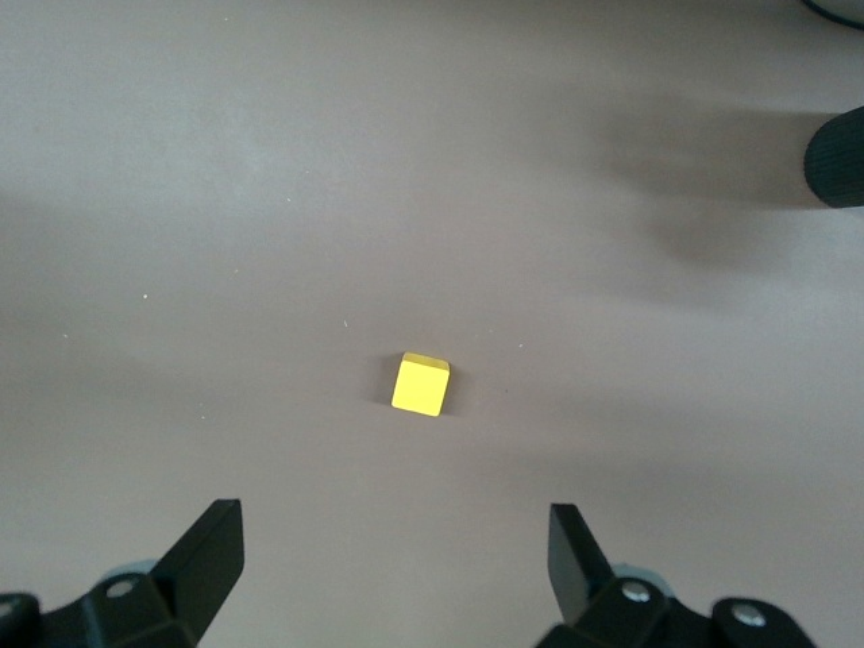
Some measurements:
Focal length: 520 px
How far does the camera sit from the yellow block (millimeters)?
Approx. 532mm.

